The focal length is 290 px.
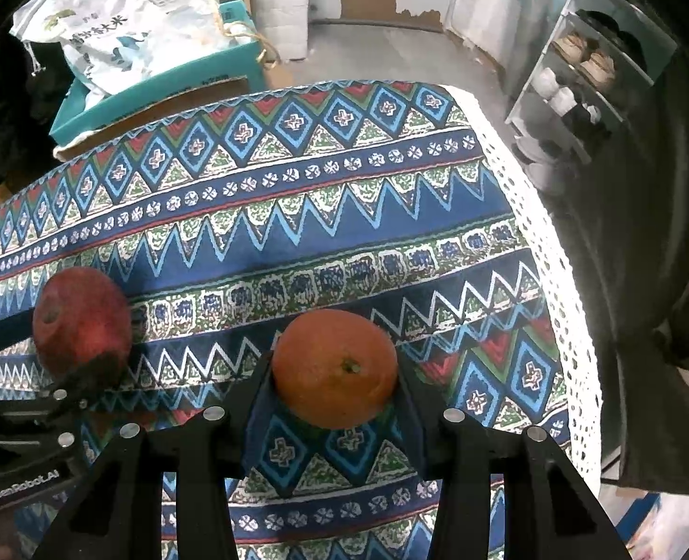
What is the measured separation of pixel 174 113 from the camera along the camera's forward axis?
1.049ft

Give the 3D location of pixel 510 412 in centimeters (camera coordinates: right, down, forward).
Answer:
(9.2, 7.1, 12.9)

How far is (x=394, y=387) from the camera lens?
0.10 metres

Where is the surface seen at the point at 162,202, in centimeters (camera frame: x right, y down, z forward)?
(-12.7, -5.5, 17.0)

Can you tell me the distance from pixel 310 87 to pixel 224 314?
0.593 ft

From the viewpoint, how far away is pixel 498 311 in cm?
14.6

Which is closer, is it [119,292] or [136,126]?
[119,292]

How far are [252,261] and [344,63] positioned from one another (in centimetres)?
104.9

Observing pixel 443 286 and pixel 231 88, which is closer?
pixel 443 286

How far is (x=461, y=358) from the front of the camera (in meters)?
0.14

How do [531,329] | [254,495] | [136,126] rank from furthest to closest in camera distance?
[136,126] > [531,329] > [254,495]

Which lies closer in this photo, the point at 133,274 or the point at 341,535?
the point at 341,535

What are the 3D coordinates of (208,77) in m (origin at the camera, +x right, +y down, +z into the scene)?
(-0.182, -0.279, 0.294)

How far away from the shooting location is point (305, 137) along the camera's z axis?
0.18 metres

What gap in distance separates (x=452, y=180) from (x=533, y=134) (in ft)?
3.10

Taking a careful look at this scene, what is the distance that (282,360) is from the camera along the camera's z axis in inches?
3.78

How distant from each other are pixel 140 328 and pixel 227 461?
0.13 m

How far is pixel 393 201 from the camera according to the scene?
0.18 metres

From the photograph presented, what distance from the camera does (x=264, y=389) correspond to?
9.1 cm

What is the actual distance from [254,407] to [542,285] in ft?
0.54

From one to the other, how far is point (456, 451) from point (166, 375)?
0.15 m

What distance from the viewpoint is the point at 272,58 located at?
32.9 centimetres

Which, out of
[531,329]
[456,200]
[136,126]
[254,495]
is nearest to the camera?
[254,495]
